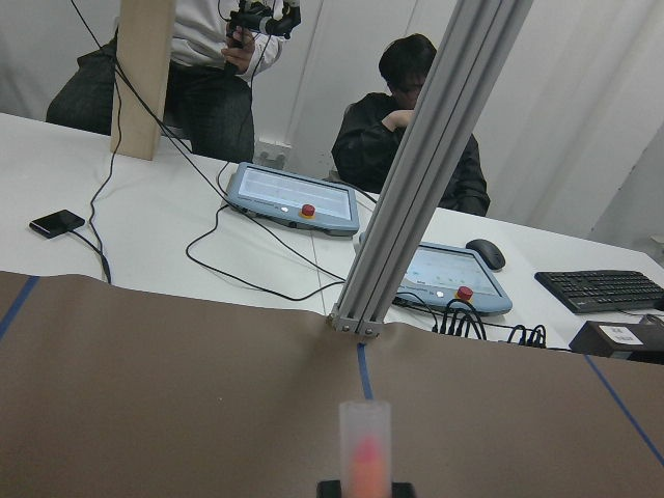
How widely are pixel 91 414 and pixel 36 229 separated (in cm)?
48.1

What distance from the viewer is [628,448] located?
0.618 m

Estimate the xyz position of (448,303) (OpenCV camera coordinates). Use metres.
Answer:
(0.217, 0.098, 0.895)

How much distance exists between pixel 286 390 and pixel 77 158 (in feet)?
2.619

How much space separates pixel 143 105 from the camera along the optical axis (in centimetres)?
105.6

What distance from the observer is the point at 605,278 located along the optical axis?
1275 mm

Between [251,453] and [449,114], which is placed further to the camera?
[449,114]

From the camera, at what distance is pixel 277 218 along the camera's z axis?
103.8cm

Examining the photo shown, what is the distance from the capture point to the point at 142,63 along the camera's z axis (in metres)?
1.011

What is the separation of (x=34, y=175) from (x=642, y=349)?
1226 millimetres

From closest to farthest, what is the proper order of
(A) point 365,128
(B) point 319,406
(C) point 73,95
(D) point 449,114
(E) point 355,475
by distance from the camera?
(E) point 355,475 < (D) point 449,114 < (B) point 319,406 < (C) point 73,95 < (A) point 365,128

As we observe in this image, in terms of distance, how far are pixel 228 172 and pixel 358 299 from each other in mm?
696

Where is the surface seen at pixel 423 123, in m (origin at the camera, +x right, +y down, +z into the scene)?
(0.094, -0.131, 0.496)

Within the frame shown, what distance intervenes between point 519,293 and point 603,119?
155.3 centimetres

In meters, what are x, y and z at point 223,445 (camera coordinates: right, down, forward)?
(-0.103, 0.185, 0.458)

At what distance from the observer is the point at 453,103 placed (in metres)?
0.486

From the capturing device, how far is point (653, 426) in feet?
2.195

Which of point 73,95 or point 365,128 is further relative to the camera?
point 365,128

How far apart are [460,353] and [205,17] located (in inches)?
44.72

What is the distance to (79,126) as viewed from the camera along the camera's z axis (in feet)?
3.872

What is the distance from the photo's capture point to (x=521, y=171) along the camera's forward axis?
2.632 metres

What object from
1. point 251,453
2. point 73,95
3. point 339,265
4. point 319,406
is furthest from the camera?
point 73,95

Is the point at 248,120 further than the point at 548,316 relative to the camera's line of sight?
Yes
